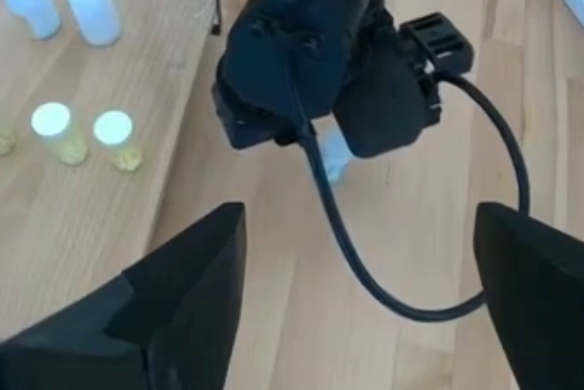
**Question:** Is the target, the small yellowish medicine bottle at x=115, y=122, left or right of where the fingers are?
**Answer:** left

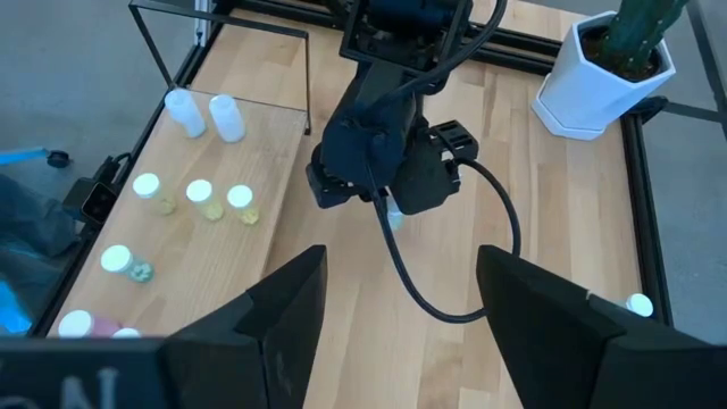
**Question:** Is the target, the small yellowish medicine bottle at x=241, y=194, left or right of where the fingers are?
**Answer:** left

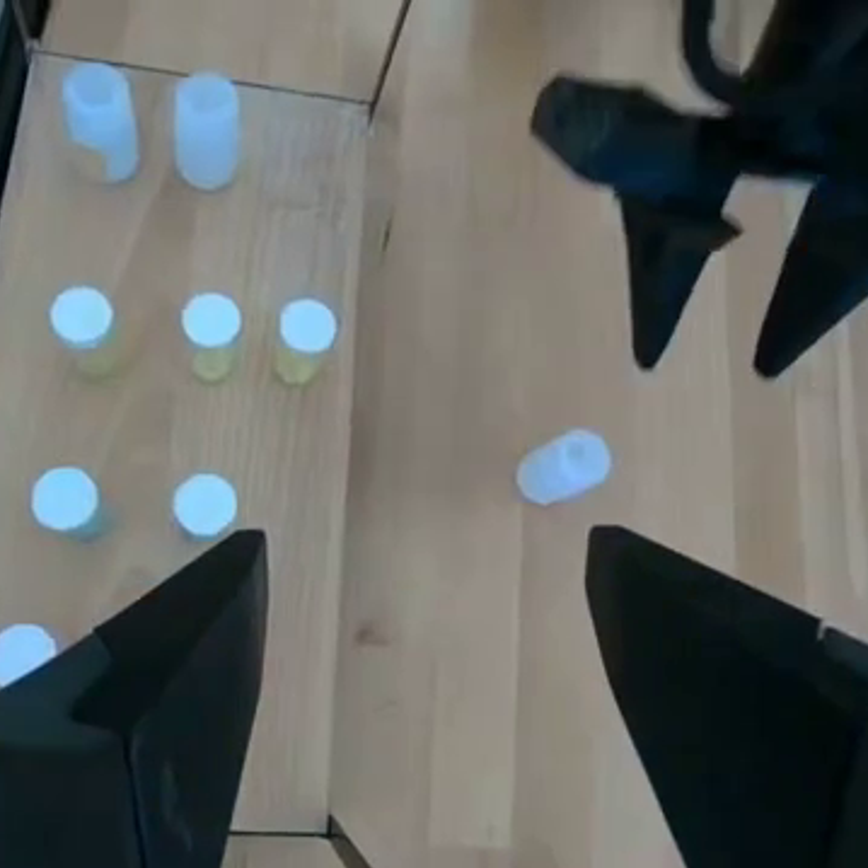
**Question:** Is the target, the white bottle at x=204, y=93, left or right of where the fingers are?
**Answer:** left

